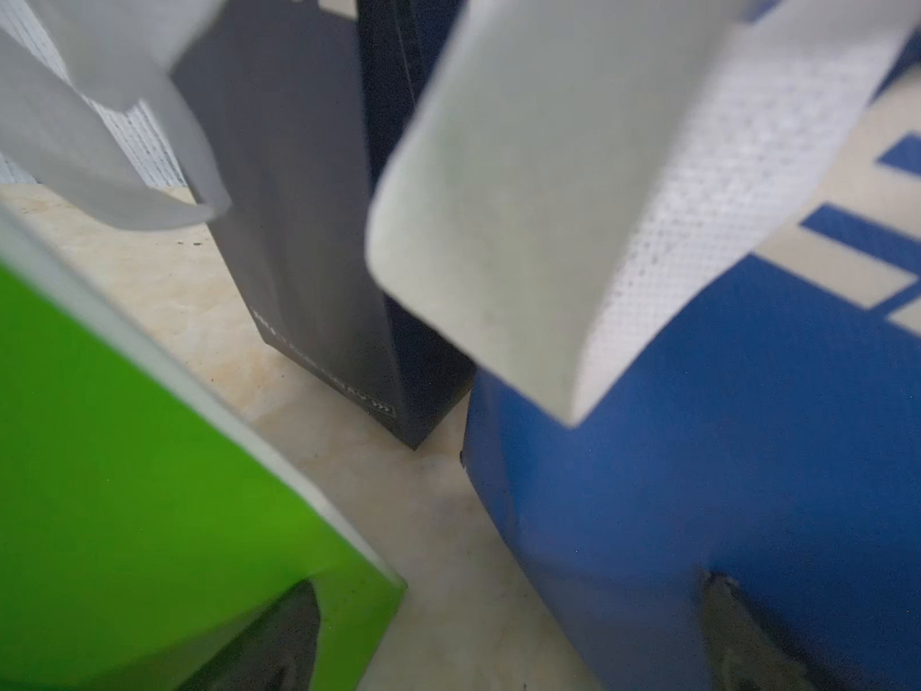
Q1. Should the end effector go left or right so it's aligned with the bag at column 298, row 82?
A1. left

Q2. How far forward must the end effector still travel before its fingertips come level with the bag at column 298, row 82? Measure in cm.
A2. 6.0 cm

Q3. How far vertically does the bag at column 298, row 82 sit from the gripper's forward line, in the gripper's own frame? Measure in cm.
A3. up: 10.5 cm

